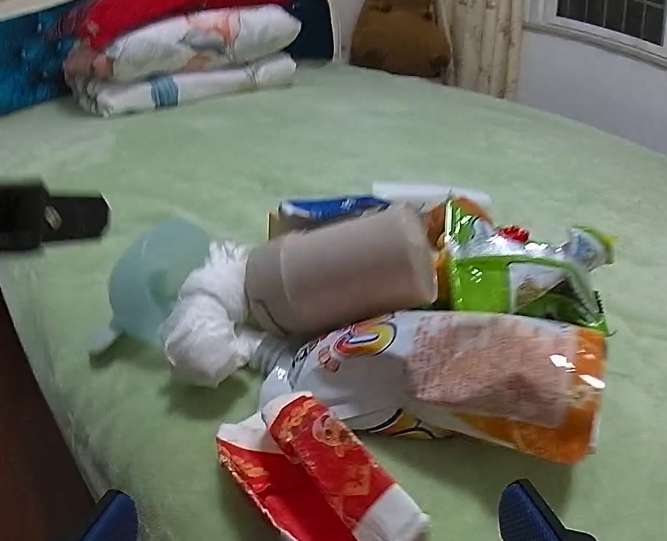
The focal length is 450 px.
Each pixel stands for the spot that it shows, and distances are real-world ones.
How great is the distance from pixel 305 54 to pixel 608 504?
2231 millimetres

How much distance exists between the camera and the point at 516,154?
0.703m

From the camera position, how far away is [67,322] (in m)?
0.256

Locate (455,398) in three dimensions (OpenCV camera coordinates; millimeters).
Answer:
(42, 42, 144)

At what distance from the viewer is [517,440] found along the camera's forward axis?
13.1 cm

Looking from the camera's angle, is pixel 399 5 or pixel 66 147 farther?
pixel 399 5

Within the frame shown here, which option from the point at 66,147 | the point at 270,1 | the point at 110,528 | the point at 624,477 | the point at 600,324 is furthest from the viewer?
the point at 270,1

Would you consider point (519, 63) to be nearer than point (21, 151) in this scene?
No

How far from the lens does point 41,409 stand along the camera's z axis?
2.618 ft

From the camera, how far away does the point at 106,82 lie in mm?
1082

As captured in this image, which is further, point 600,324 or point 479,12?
point 479,12

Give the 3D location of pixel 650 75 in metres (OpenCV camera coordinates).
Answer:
(1.503, -1.047, 1.640)

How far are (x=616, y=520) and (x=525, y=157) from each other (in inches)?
26.25

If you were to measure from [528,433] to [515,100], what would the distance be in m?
2.461

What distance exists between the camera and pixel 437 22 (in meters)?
2.256

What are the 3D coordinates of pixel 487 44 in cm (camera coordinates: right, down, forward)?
(79.5, -123.6, 207.7)

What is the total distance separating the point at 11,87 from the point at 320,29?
143.2cm

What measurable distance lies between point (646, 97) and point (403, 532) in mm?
2385

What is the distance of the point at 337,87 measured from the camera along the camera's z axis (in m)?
1.433

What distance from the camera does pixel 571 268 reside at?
0.204 metres

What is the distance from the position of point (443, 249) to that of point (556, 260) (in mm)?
57

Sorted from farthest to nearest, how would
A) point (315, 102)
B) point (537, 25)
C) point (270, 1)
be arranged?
point (537, 25) → point (270, 1) → point (315, 102)

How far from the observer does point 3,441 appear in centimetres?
70.9
